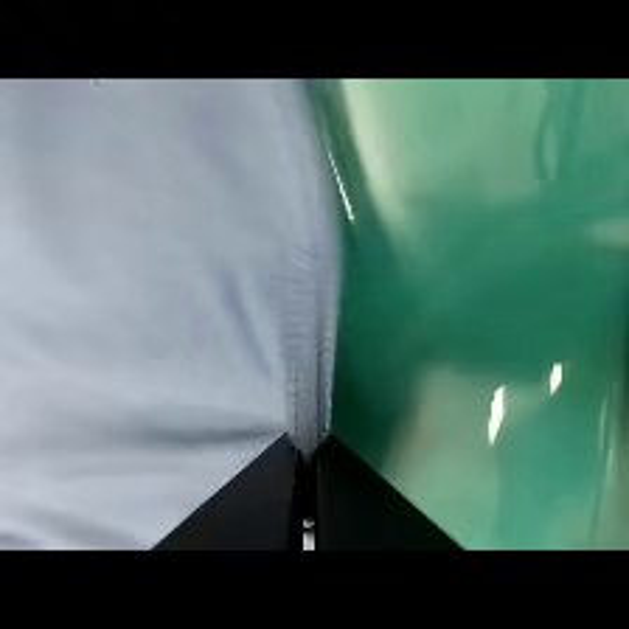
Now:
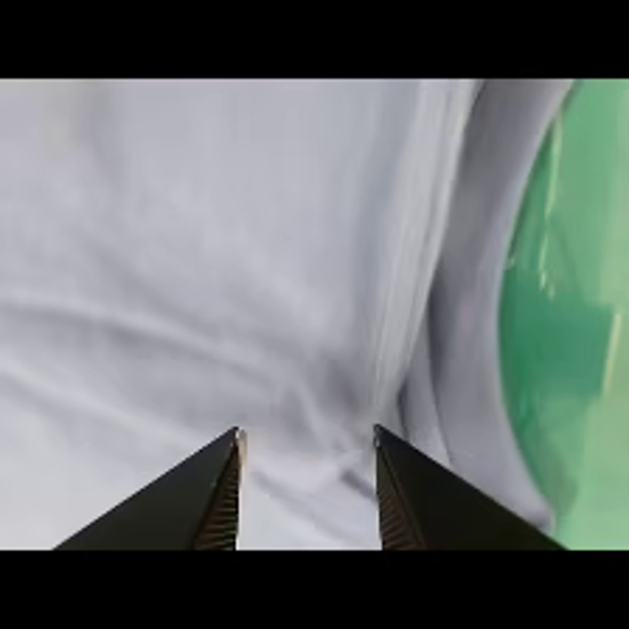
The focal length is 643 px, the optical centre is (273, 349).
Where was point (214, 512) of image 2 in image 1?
on the gripper
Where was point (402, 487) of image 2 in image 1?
on the gripper
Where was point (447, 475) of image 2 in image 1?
on the gripper
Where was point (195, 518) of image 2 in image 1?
on the gripper
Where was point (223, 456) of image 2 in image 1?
on the gripper
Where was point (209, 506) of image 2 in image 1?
on the gripper
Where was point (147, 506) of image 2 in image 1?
on the gripper
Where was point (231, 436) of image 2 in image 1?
on the gripper
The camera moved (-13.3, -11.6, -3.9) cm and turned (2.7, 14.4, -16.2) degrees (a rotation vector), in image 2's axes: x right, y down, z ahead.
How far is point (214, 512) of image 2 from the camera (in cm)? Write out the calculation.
In image 1: it moves with the camera, so can't triangulate
Depth ~ 13.1 cm
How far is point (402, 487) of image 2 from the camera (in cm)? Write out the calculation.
In image 1: it moves with the camera, so can't triangulate
Depth ~ 13.9 cm
